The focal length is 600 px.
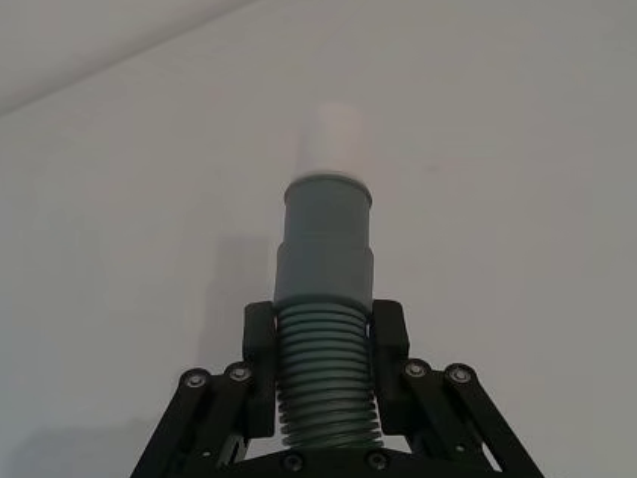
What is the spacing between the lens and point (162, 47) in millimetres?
358

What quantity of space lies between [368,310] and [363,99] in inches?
6.30

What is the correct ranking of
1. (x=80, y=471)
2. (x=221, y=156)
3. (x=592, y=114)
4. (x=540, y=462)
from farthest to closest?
(x=221, y=156) > (x=592, y=114) > (x=80, y=471) > (x=540, y=462)

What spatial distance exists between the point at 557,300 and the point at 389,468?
0.133m

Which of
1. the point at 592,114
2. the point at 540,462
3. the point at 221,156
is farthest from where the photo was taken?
the point at 221,156

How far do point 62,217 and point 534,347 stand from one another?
0.746ft

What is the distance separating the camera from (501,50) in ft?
0.939

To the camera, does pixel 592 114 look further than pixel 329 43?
No

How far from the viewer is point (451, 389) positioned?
14.0 centimetres

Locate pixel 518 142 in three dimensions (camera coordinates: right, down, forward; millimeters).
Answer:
(84, -41, 255)

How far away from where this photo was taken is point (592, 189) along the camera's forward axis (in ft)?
0.767

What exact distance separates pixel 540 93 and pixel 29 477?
26.5cm

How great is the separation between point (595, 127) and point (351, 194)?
13.8 cm

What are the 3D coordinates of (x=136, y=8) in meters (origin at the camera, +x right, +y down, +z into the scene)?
(-0.105, -0.133, 0.343)

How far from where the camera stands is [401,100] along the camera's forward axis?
28.5 centimetres

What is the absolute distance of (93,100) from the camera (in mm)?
343

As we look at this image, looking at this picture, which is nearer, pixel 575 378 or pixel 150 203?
pixel 575 378

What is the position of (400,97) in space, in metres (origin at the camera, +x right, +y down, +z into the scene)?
(0.039, -0.067, 0.286)

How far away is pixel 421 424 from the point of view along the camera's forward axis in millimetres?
135

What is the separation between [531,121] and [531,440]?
0.446 feet

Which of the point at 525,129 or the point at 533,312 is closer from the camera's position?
the point at 533,312

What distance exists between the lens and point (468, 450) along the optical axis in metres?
0.118

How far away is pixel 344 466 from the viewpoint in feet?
0.338
